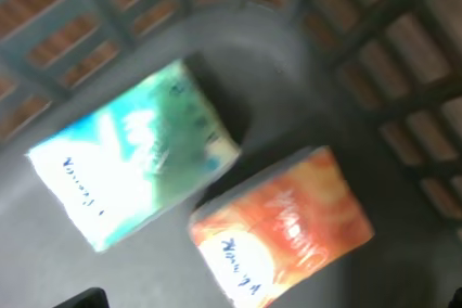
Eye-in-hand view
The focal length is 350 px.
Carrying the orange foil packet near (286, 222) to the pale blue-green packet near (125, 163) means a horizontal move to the left in the frame.
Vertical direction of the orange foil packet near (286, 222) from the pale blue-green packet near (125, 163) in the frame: down
